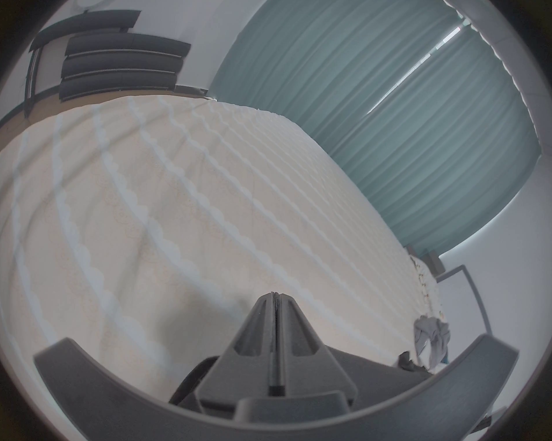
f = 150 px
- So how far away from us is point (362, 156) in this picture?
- Approx. 1.151 m
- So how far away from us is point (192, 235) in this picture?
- Approx. 0.158 m
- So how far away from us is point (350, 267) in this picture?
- Approx. 0.322 m
